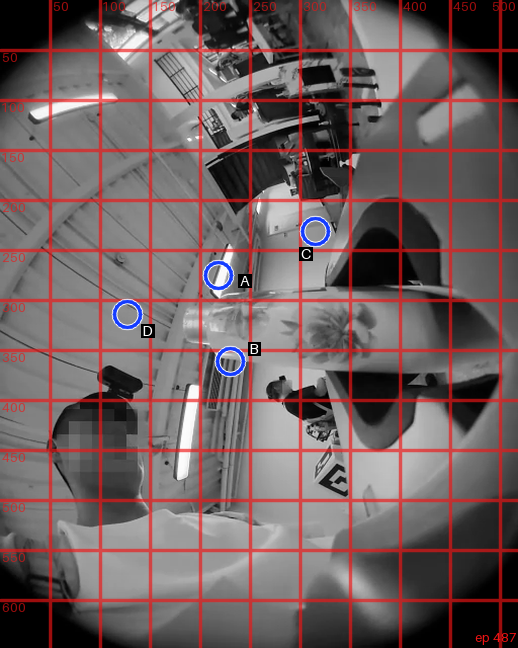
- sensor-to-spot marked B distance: 252 centimetres
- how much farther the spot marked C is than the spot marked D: 254 centimetres
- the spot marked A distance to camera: 222 centimetres
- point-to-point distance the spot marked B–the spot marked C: 414 centimetres
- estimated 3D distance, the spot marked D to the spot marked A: 134 centimetres
